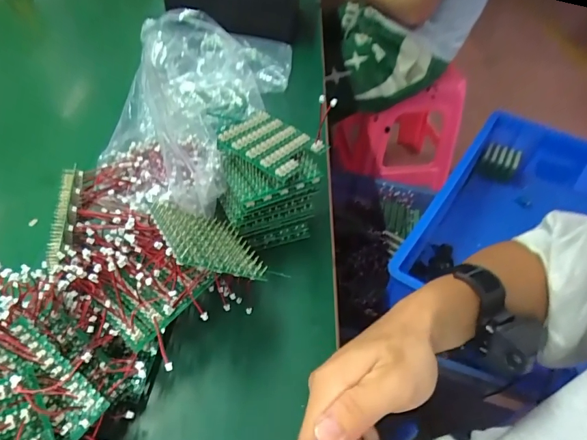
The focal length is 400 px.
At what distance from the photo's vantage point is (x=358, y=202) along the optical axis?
1.08 metres

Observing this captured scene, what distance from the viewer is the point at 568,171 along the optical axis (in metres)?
1.09

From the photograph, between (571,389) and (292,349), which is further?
(292,349)

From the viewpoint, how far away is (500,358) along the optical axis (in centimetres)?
28.7

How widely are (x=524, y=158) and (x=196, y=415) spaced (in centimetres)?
111.9

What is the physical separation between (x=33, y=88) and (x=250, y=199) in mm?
1206

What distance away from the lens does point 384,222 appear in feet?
3.51

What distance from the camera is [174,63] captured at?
0.62 meters

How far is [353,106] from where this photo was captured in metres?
1.27

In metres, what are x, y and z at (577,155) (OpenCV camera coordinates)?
(0.770, -0.175, 1.089)

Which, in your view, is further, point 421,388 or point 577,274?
point 577,274

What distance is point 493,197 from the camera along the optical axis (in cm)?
107.4

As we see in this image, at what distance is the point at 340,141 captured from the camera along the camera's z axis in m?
1.32

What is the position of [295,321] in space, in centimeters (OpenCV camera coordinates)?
(0.2, 9.3, 36.8)

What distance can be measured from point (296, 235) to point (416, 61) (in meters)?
0.97

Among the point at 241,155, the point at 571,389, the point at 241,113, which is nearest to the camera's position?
the point at 571,389

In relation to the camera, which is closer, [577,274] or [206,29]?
[577,274]

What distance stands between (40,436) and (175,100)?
0.48 m

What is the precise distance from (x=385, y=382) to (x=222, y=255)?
159 millimetres

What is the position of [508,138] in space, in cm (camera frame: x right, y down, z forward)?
(60.1, -22.8, 112.3)

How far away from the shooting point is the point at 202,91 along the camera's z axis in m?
0.60

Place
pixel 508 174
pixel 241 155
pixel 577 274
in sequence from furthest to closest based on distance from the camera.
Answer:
pixel 508 174 → pixel 241 155 → pixel 577 274

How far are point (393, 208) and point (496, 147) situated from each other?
33.5cm
